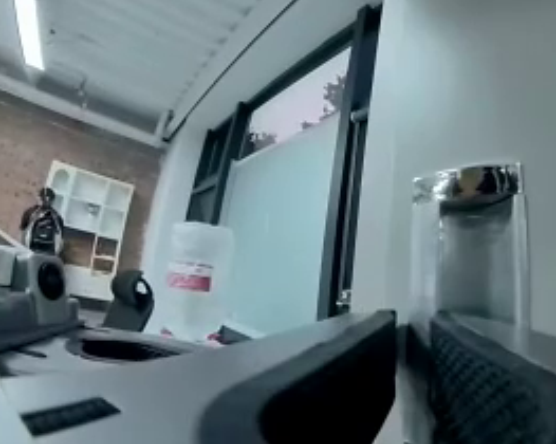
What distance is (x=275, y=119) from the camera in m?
2.421

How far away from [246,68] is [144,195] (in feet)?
7.945

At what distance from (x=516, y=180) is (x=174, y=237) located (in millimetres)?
1439

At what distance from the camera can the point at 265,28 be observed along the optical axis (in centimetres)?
196.8

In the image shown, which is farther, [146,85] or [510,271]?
[146,85]

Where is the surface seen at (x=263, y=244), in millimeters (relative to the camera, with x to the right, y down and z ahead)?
(-89, 132, 2051)

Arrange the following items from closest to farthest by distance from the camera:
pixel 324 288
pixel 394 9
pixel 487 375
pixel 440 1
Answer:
pixel 487 375
pixel 440 1
pixel 394 9
pixel 324 288

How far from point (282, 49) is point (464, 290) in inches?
93.18

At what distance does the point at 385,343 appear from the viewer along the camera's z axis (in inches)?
4.02

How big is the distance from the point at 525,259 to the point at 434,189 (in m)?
0.041

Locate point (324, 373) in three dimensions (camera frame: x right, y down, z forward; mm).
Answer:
(9, 38, 81)

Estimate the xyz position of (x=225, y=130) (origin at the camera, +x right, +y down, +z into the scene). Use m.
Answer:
(-0.594, -0.954, 3.530)

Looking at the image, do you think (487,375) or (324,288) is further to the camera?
(324,288)

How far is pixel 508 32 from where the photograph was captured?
8.4 cm

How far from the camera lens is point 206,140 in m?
3.811

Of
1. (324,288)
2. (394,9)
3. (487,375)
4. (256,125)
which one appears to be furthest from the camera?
(256,125)

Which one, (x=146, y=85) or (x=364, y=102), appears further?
(x=146, y=85)

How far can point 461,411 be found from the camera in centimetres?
8.0

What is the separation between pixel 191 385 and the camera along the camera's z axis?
0.075 metres

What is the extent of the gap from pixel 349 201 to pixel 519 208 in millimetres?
1240

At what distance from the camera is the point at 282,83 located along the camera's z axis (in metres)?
2.484

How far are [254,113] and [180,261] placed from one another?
190.2cm

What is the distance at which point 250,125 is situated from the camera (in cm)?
291.1
